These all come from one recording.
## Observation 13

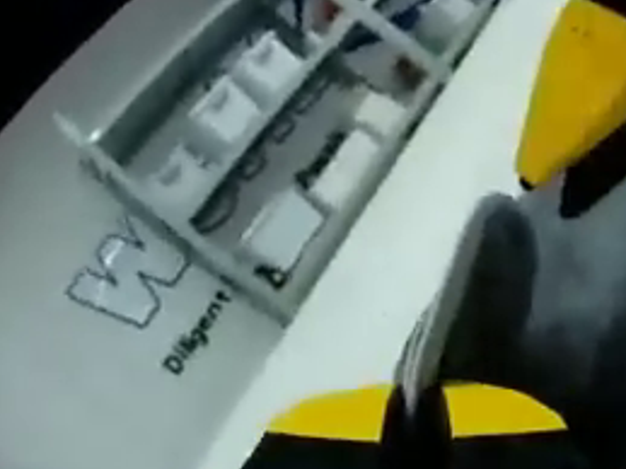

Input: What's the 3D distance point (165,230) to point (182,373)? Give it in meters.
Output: 0.78 metres.
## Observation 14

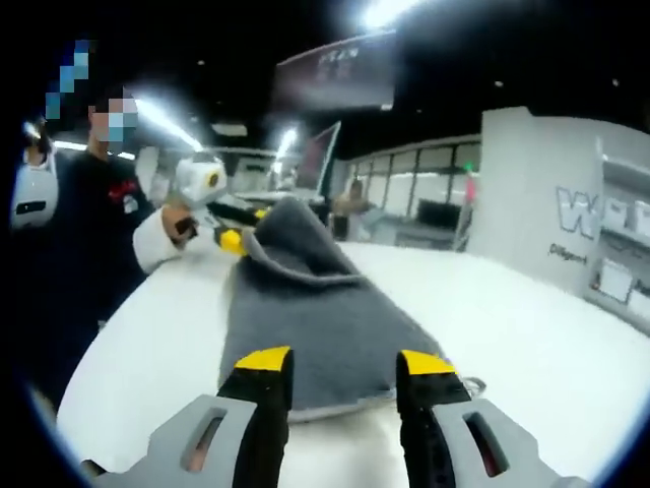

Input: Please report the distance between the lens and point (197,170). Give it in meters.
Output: 0.26 metres.
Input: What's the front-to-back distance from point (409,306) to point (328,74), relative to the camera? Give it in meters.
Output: 0.26 metres.
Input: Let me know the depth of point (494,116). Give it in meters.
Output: 1.85 metres.
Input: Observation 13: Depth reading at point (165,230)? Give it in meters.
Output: 2.78 metres.
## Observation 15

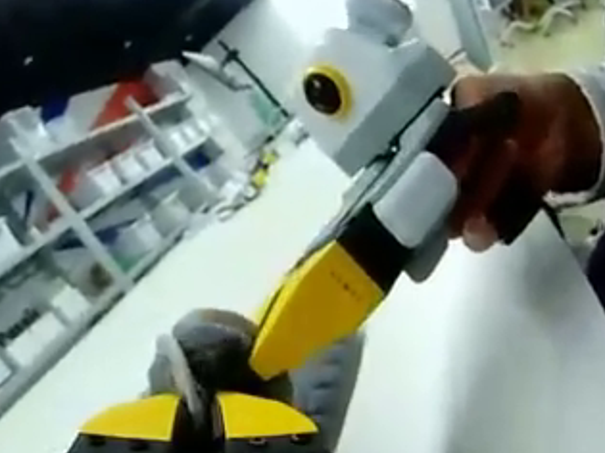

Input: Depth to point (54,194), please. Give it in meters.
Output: 2.37 metres.
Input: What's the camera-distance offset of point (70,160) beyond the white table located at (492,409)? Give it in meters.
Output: 2.84 metres.
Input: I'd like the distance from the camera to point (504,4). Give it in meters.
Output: 3.42 metres.
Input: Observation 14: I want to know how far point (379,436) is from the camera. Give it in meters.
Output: 0.10 metres.
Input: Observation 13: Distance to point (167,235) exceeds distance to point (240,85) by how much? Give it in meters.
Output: 0.38 metres.
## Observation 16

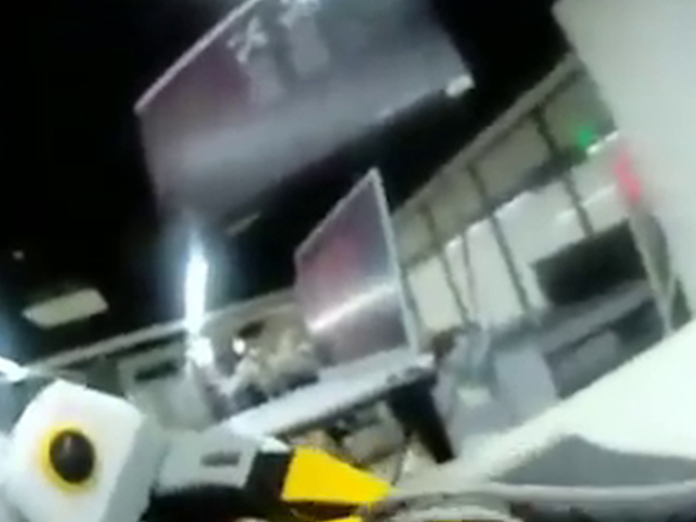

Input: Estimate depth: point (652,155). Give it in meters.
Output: 2.37 metres.
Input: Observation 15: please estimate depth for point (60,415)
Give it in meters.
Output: 0.54 metres.
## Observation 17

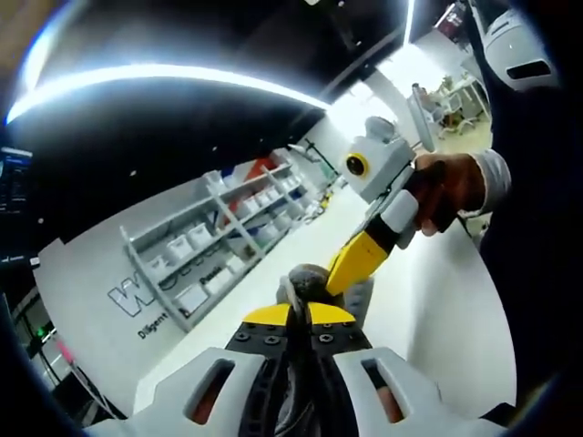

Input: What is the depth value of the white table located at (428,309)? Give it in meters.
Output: 0.14 metres.
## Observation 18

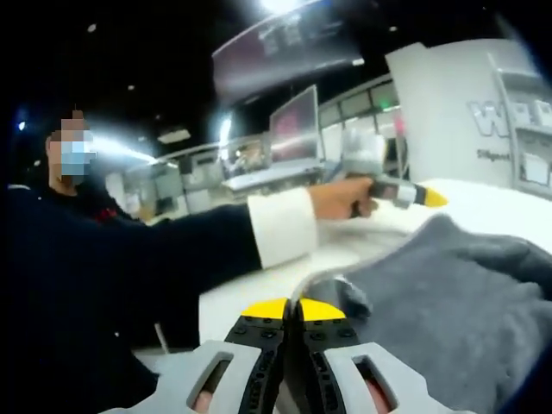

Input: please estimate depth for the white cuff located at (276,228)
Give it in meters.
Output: 0.24 metres.
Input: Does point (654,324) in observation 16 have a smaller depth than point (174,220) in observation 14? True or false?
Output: False.
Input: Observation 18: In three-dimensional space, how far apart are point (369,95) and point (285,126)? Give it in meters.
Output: 3.62 metres.
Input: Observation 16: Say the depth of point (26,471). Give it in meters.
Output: 0.16 metres.
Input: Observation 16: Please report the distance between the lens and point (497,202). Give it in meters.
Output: 4.48 metres.
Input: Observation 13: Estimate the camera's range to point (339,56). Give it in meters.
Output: 3.11 metres.
